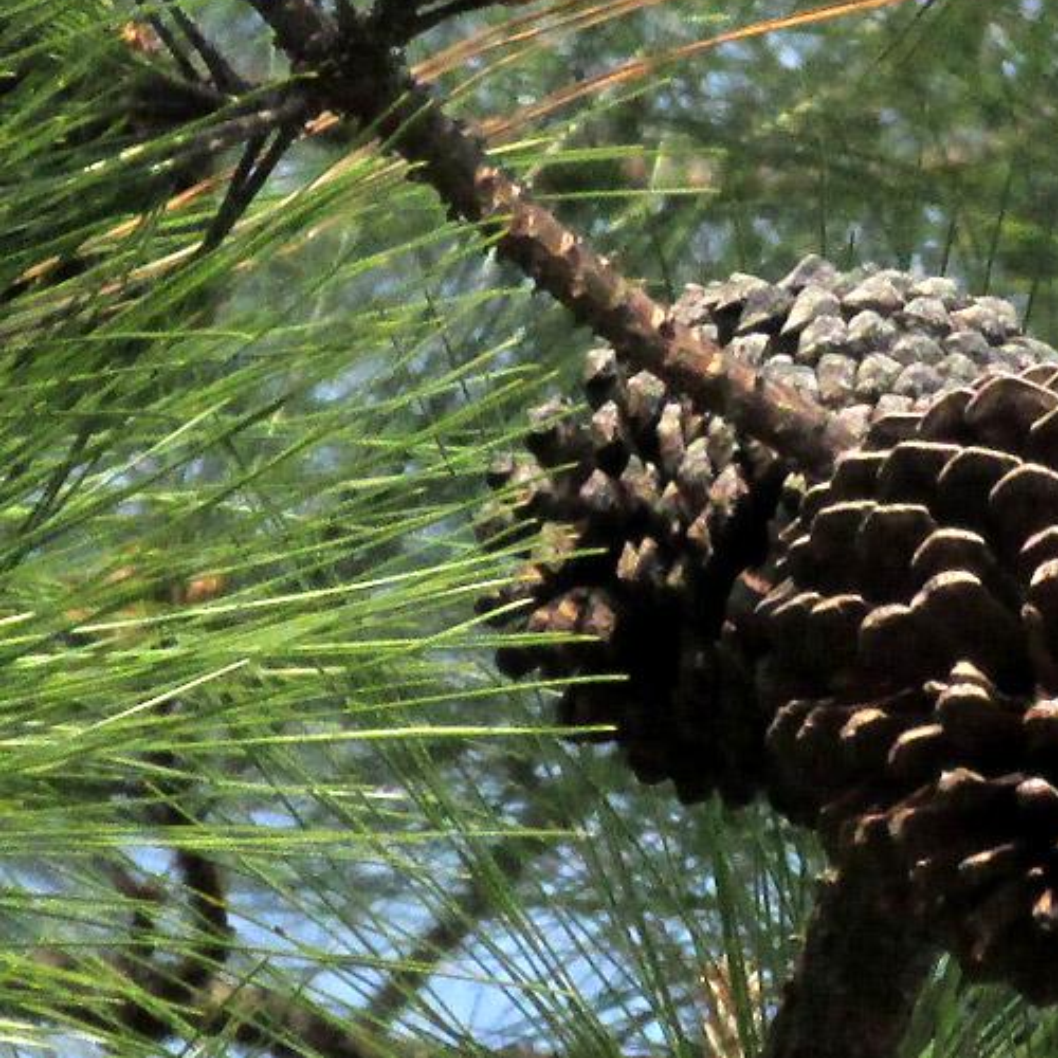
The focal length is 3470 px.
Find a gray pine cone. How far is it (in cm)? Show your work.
Position in the image: (714, 506)
Opposite edges: (561, 718), (887, 274)
Size in the image = √((887 − 561)² + (718 − 274)²) = 551 px
Real size ≈ 8.9 cm
Distance = focal length × real size ÷ size in the image = 3470 × 8.9 ÷ 551 = 56.0 cm
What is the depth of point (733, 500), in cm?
54.4
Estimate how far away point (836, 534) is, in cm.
50.2
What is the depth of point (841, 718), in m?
0.499
